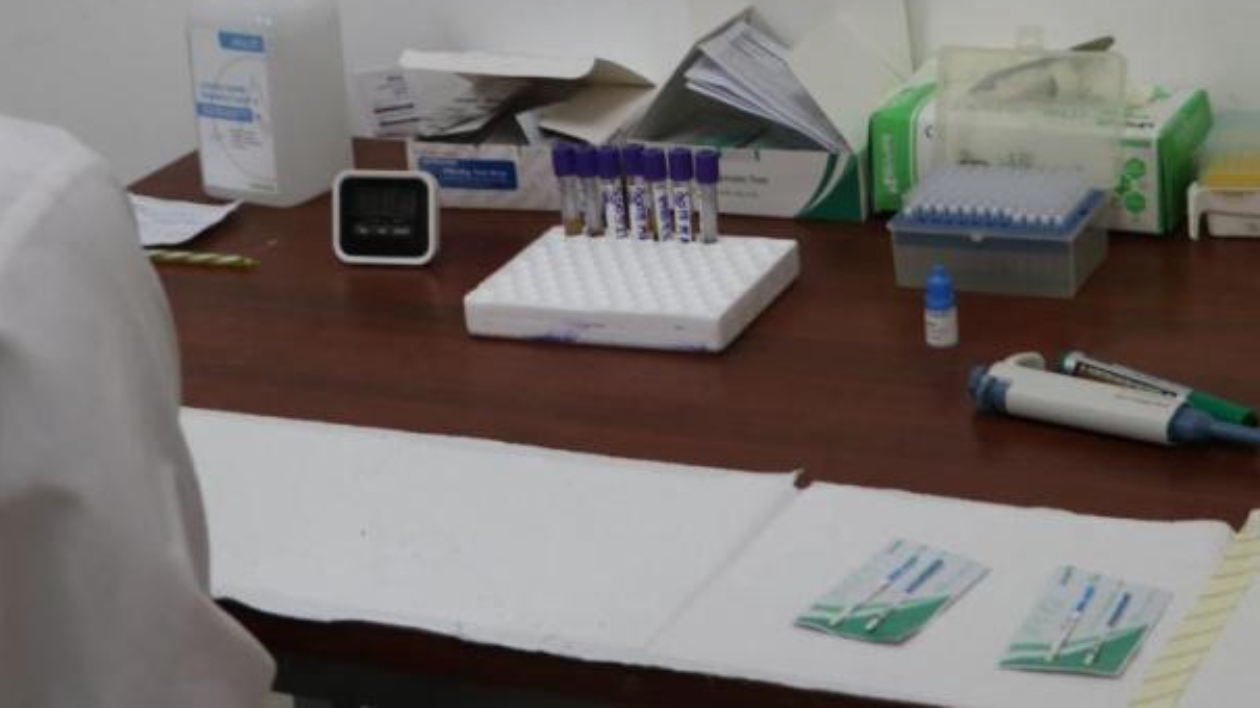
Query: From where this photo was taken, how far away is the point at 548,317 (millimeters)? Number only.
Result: 2290
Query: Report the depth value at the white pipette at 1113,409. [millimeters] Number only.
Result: 2076
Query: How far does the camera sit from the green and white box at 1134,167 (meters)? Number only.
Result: 2.366
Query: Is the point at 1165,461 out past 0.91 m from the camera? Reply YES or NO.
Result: YES
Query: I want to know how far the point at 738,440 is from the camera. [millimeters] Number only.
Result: 2130
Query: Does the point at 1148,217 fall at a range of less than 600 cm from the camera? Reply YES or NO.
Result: YES
